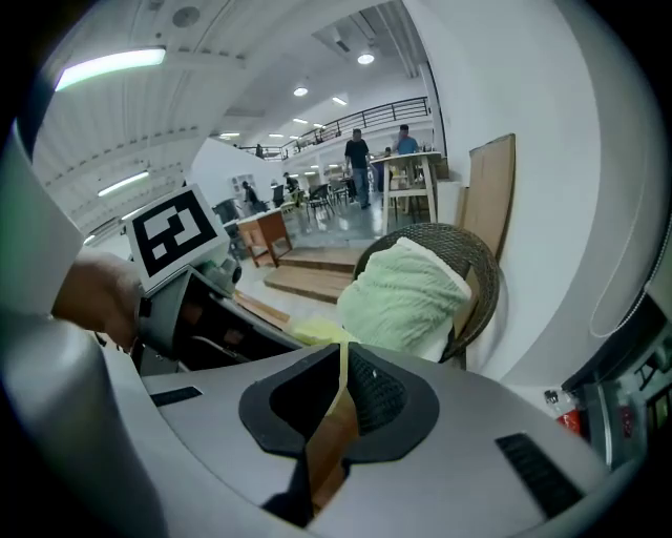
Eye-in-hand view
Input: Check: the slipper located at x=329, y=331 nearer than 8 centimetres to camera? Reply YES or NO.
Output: I don't see a slipper.
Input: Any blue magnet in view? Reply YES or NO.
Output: NO
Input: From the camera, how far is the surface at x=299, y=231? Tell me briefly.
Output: Around 275.5 centimetres.
